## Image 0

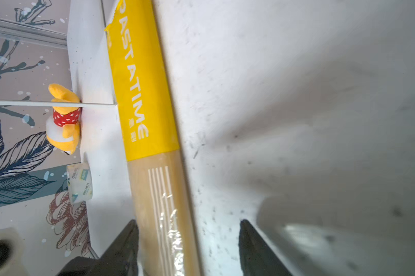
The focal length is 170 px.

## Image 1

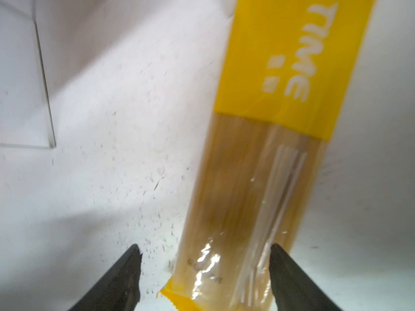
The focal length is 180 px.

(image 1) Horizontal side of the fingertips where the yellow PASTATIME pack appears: right
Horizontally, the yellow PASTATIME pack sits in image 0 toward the left.
